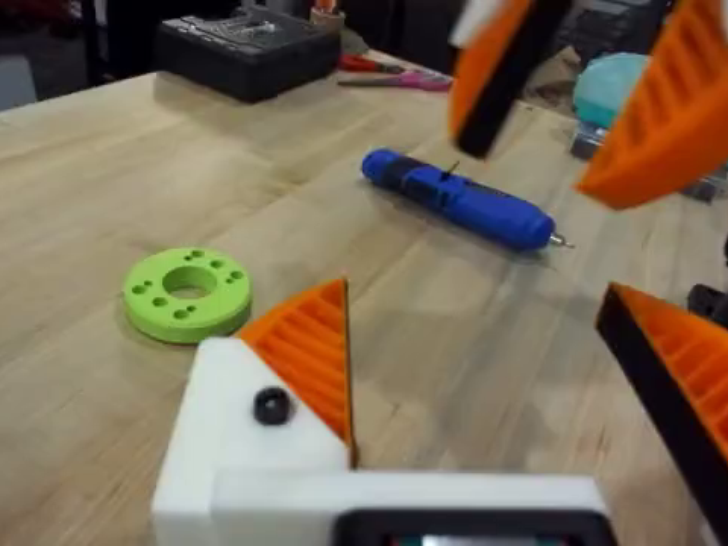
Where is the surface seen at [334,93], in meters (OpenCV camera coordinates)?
(-0.044, -0.262, 0.807)

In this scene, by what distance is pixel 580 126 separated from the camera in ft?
2.58

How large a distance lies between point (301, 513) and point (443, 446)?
26.1 cm

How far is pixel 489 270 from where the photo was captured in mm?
512

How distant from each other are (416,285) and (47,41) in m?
3.39

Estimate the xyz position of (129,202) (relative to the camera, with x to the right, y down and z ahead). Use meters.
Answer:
(-0.212, -0.064, 0.493)

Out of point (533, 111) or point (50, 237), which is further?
point (533, 111)

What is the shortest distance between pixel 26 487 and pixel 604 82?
794 mm

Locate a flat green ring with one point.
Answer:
[188,293]

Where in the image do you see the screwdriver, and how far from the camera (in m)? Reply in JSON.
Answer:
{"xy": [461, 197], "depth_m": 0.542}

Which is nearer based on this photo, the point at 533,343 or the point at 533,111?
the point at 533,343

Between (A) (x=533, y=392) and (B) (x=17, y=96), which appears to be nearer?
(A) (x=533, y=392)

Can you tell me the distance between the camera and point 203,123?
0.65 m

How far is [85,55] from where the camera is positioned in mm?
2924

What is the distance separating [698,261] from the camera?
59.6cm

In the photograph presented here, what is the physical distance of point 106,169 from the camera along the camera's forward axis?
530 mm

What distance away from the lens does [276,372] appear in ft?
0.49

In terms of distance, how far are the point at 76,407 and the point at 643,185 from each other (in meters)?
0.31

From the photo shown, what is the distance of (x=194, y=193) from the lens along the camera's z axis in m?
0.52
